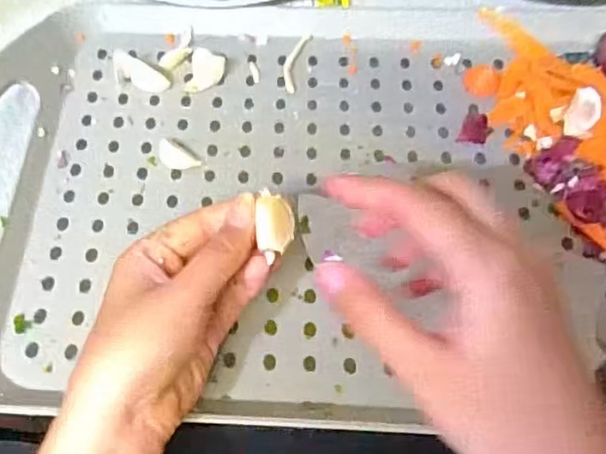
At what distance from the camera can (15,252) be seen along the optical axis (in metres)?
0.333

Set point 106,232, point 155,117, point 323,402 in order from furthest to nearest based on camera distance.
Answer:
1. point 155,117
2. point 106,232
3. point 323,402

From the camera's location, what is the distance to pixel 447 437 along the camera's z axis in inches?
8.44

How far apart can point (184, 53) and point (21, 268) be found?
19.0 cm

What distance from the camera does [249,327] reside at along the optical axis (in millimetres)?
321

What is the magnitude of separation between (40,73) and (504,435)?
0.356m

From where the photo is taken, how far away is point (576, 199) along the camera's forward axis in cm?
37.5

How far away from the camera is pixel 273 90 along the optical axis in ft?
1.401

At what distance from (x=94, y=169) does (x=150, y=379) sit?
0.598 ft

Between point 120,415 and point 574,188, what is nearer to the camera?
point 120,415

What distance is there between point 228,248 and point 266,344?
0.074 metres

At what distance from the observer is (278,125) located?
40.9 cm

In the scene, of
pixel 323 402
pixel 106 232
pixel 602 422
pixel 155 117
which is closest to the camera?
pixel 602 422

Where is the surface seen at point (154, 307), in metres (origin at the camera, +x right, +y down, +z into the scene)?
(-0.063, 0.035, 0.249)

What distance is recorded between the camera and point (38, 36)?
415mm

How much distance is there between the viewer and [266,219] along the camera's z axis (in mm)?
266

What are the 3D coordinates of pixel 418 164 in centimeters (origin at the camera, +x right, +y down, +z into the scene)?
(6.9, -3.4, 39.8)

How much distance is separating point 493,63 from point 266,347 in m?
0.260

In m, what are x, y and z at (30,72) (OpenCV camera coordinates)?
(-0.177, -0.096, 0.399)

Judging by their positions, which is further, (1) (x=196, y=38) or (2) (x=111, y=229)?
(1) (x=196, y=38)

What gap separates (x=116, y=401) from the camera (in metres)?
0.229

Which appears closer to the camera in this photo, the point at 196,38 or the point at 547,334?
the point at 547,334

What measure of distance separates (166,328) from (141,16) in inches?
11.28
